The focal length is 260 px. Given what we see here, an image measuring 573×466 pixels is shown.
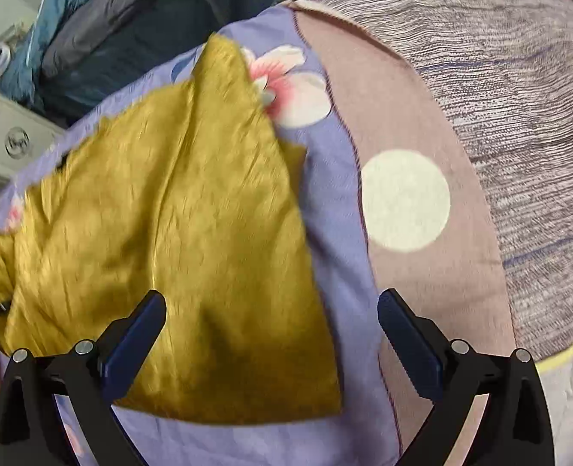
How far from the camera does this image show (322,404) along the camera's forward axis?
0.14 m

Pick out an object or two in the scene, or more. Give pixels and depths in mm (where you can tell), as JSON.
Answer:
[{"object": "sheet", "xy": [335, 238], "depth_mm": 180}, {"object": "striped grey blanket", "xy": [528, 101]}, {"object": "gold garment", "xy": [167, 246], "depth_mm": 153}]

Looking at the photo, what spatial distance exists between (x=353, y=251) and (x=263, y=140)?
0.306ft

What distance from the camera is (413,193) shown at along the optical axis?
0.17 m

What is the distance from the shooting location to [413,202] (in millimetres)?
167

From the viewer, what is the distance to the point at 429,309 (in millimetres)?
154

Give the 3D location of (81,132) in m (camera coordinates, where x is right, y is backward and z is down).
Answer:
(-0.333, -0.310, -0.160)

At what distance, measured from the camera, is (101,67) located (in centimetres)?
70.2

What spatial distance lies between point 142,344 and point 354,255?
13.8 centimetres

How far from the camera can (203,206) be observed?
153mm

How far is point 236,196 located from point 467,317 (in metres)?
0.17

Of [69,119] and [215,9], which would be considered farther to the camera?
[69,119]

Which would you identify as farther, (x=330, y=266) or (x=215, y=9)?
(x=215, y=9)

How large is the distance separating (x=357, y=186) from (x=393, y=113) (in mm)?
67

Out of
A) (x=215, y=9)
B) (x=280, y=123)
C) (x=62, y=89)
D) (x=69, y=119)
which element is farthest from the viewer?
(x=69, y=119)

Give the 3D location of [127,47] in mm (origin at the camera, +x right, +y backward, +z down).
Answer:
(-509, -578, -595)

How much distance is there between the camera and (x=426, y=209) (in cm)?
16.4

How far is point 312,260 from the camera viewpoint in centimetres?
18.2
